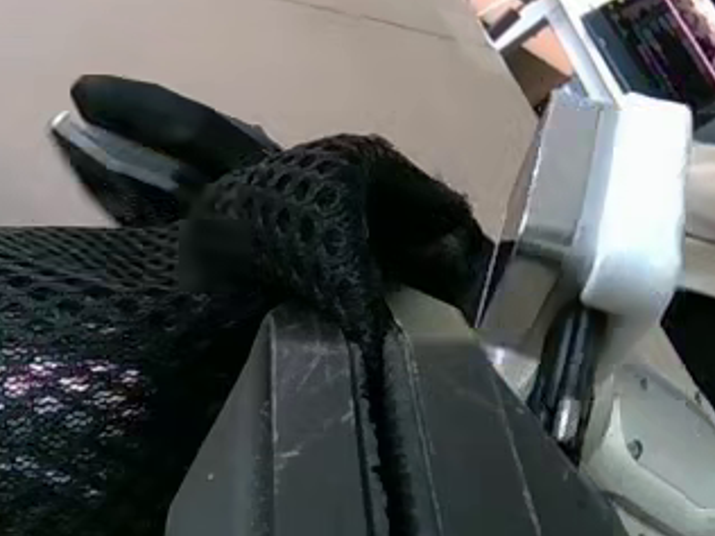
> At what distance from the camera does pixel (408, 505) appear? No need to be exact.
approximately 0.06 m
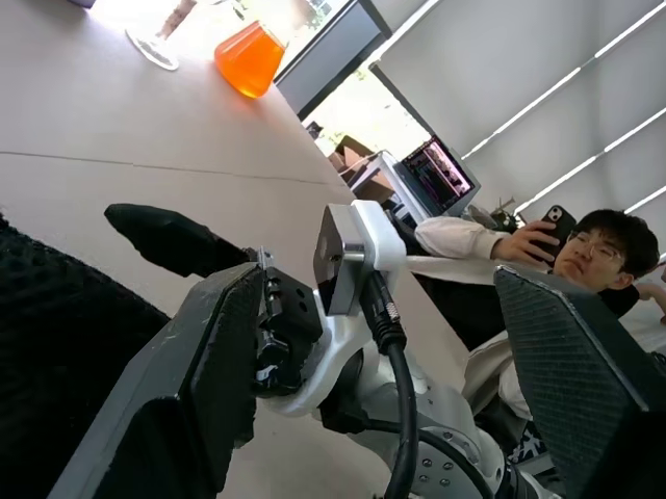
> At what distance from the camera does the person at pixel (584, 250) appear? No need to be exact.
approximately 0.93 m
